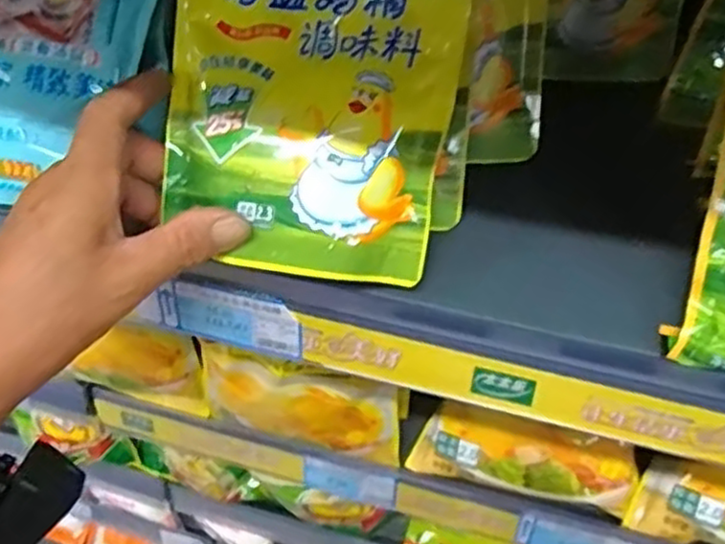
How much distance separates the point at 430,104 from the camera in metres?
0.335

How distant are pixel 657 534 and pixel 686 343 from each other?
22.1 centimetres

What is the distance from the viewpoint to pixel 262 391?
497mm

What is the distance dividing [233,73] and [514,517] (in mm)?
374

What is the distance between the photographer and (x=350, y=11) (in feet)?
1.109

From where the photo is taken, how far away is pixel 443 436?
521mm

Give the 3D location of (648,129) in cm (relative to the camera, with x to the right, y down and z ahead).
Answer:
(19.1, -9.5, 48.2)

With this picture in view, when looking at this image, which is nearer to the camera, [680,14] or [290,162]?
[290,162]

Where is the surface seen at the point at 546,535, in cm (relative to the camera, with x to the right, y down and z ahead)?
(13.1, 18.8, 52.8)

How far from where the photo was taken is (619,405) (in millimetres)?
345

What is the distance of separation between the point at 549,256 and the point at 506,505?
0.230 m

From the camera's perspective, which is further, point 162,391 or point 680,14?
point 162,391

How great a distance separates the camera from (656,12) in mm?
419

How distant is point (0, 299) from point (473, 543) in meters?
0.508

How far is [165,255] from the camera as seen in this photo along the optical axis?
0.318m

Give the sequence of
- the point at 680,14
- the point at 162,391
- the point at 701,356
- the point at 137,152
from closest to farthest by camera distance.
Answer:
the point at 701,356
the point at 137,152
the point at 680,14
the point at 162,391

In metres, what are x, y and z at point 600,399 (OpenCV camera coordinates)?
(0.112, 0.060, 0.346)

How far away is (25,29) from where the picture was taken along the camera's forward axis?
40.5 cm

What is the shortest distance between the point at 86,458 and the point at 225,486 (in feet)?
0.525

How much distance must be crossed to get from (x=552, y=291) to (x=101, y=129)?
22.7 centimetres

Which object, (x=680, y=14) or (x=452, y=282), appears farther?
(x=680, y=14)

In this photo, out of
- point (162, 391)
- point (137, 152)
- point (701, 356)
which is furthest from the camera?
point (162, 391)

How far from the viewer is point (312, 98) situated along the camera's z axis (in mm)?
337
